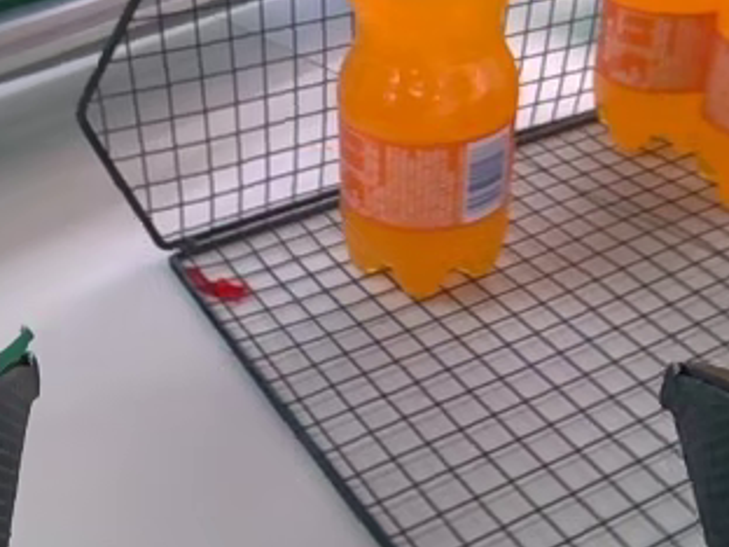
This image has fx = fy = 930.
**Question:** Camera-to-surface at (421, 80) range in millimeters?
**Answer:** About 303 mm from the camera.

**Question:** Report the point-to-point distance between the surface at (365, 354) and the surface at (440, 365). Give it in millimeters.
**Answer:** 26 mm

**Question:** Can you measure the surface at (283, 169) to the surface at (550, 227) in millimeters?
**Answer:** They're about 124 mm apart.

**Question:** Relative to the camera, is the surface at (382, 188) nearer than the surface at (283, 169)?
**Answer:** Yes.

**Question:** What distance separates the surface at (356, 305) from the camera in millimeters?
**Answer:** Approximately 346 mm.

